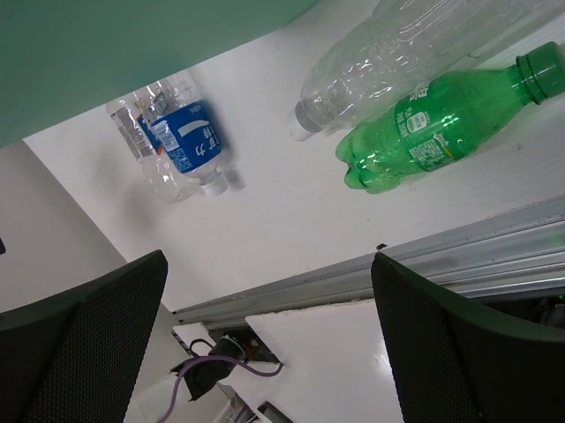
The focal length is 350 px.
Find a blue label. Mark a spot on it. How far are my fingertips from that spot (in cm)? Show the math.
Where the fingertips would meet: at (267, 255), depth ≈ 14.9 cm
Blue label: at (185, 132), depth ≈ 39.8 cm
Ahead = object depth - fingertip depth = 39.8 - 14.9 = 24.9 cm
Right of the fingertips ≈ -10.5 cm
Down from the fingertips ≈ -11.4 cm
Distance = √(ahead² + right² + down²) = √(24.9² + (-10.5)² + (-11.4)²) = 29.3 cm
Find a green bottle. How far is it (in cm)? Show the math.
Location: (438, 125)
Opposite edges: (434, 79), (471, 153)
Apparent size = √((471 - 434)² + (153 - 79)²) = 83 px
Actual size ≈ 5.6 cm
Distance from the camera = focal length × actual size / apparent size = 350 × 5.6 / 83 = 23.6 cm
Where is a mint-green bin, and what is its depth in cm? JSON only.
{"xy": [73, 55], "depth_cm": 12.0}
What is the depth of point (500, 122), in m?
0.220
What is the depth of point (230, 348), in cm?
72.6
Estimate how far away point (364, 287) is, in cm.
44.8
